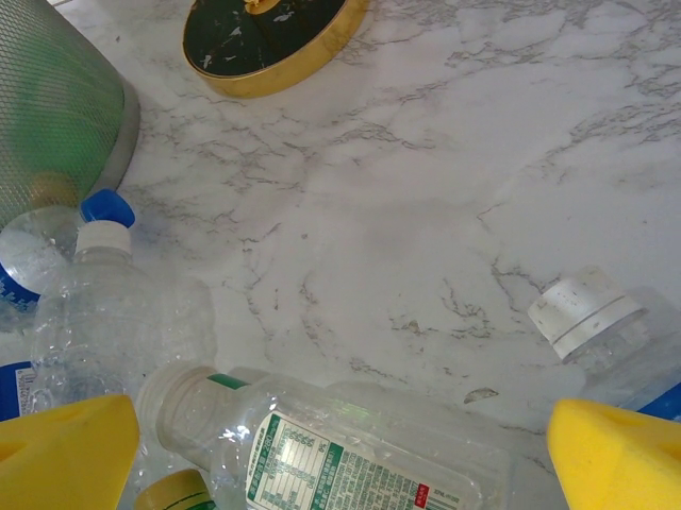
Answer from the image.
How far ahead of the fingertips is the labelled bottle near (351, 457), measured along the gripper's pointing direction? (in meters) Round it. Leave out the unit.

0.03

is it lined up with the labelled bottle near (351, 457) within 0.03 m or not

no

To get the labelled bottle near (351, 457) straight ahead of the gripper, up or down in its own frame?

down

